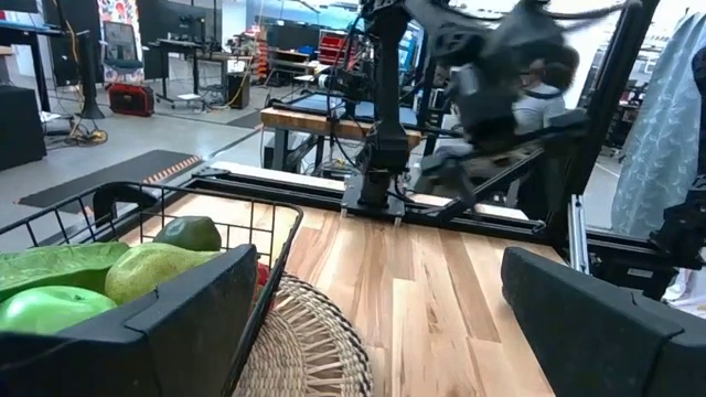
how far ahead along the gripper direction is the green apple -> roughly 7.7 cm
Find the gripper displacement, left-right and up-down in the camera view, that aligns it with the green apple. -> 19.3 cm left / 7.6 cm down
